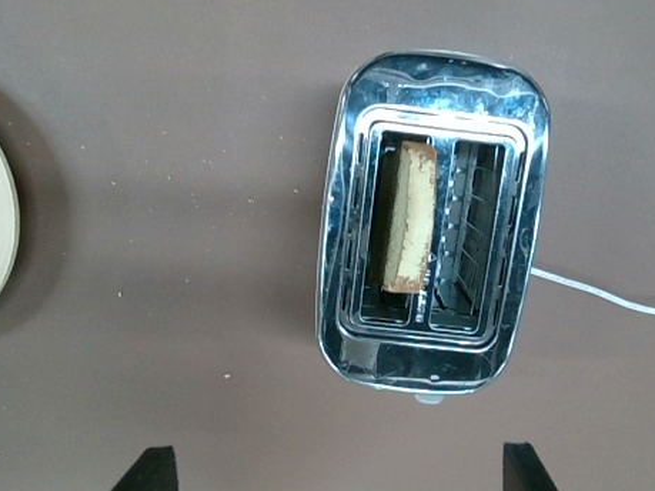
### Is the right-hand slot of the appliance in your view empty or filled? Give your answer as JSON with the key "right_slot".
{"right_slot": "empty"}

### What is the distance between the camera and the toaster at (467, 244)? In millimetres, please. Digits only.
451

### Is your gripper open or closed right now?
It is open.

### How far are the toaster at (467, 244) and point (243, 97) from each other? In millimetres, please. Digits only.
269

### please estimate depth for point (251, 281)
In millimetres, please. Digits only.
593

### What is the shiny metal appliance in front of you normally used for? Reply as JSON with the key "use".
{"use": "toasting bread"}

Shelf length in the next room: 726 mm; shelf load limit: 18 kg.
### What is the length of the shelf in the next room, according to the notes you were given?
The shelf in the next room is 726 mm long.

